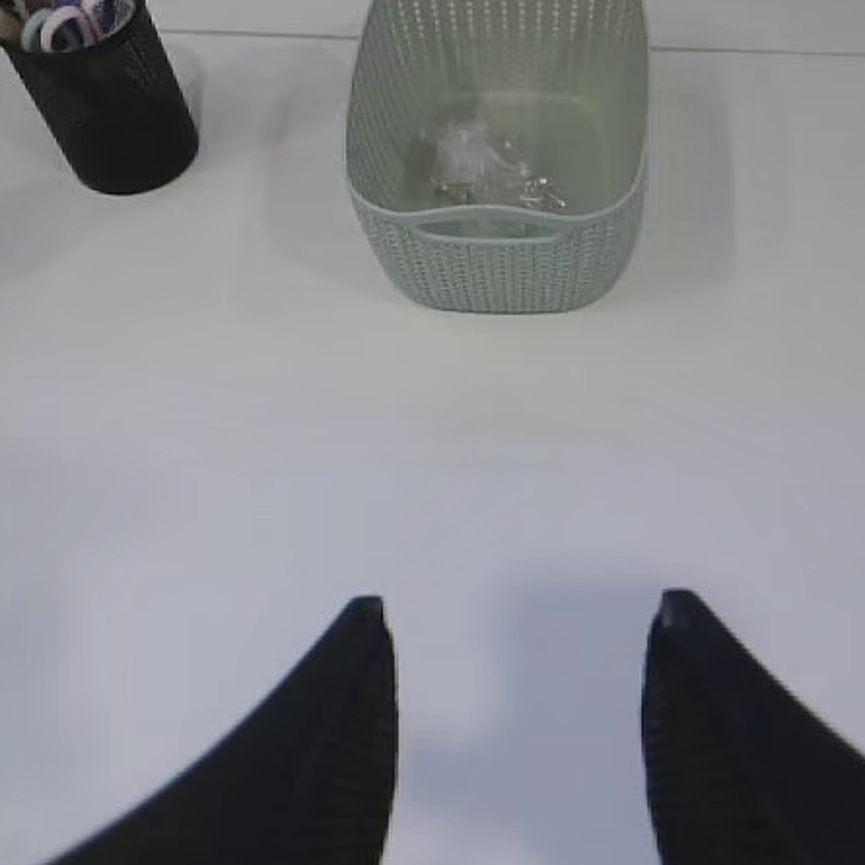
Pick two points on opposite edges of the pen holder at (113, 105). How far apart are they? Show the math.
Physical size ~ 7.3 cm
Opposite edges: (50, 126), (173, 78)
Size in pixels = sqrt((173 - 50)**2 + (126 - 78)**2) = 132 px
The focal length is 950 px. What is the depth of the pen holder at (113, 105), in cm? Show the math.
Depth = focal length * physical size / size in pixels = 950 * 7.3 / 132 = 52.5 cm
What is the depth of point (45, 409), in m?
0.507
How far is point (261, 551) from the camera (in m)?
0.463
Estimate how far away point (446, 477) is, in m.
0.482
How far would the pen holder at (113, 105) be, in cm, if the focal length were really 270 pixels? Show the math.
Depth = focal length * physical size / size in pixels = 270 * 7.3 / 132 = 14.9 cm
